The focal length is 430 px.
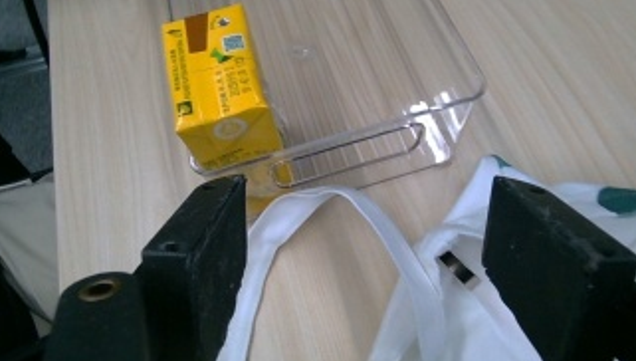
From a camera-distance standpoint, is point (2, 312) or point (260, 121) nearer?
point (260, 121)

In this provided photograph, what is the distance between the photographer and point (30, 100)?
1.15 m

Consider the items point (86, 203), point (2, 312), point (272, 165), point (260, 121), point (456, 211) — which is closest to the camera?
point (260, 121)

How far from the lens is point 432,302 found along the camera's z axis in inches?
7.65

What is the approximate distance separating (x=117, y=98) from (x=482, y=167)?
271 millimetres

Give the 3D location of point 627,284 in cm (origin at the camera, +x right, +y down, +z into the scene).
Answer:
(4.7, 1.6, 6.4)

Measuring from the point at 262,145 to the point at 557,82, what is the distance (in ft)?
0.76

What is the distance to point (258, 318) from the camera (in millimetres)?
255

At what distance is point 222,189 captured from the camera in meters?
0.09

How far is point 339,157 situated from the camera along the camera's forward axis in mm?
295

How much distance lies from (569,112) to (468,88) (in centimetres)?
7.1

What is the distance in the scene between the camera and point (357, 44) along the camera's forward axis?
336 millimetres

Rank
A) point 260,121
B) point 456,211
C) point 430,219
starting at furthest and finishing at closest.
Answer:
point 430,219
point 456,211
point 260,121

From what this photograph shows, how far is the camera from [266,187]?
245 millimetres

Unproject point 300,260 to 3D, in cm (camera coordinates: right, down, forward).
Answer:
(-1.1, 4.9, 26.7)

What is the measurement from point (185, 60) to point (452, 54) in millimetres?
213

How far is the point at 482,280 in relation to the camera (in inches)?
9.11

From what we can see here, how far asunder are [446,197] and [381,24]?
0.507 ft

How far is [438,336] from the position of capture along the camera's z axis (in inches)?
7.45

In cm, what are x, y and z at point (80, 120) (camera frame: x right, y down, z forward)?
(-18.1, -4.6, 32.8)

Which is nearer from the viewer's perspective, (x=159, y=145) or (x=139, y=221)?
(x=139, y=221)

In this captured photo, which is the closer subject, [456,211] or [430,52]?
[456,211]

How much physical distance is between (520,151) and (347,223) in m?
0.13
